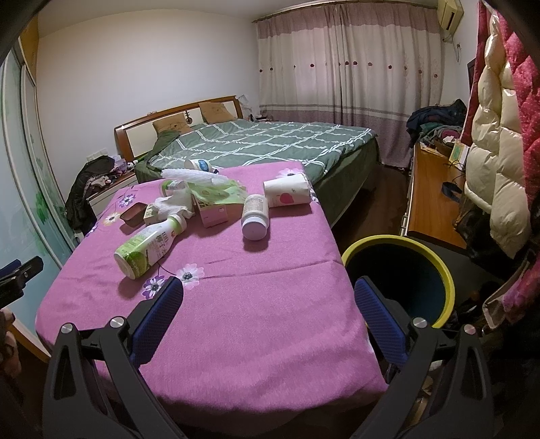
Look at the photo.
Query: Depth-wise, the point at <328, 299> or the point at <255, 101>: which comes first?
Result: point at <328, 299>
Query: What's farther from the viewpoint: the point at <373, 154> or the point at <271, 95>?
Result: point at <271, 95>
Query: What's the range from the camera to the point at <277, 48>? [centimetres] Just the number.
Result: 253
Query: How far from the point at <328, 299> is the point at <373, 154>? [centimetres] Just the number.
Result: 198
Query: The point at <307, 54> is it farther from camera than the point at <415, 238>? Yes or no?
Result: yes
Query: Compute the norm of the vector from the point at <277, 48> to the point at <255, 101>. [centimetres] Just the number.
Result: 107
